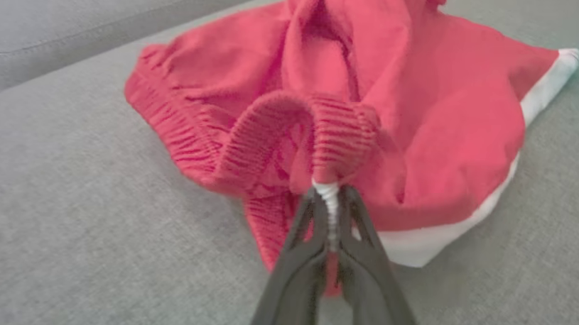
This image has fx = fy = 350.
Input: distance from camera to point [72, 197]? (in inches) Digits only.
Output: 7.0
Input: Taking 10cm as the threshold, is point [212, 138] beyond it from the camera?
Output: Yes
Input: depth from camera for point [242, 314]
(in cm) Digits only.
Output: 13.3
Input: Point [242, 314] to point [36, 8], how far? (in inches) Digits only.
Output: 18.8
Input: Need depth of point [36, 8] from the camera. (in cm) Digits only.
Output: 43.8
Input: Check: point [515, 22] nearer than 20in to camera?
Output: Yes
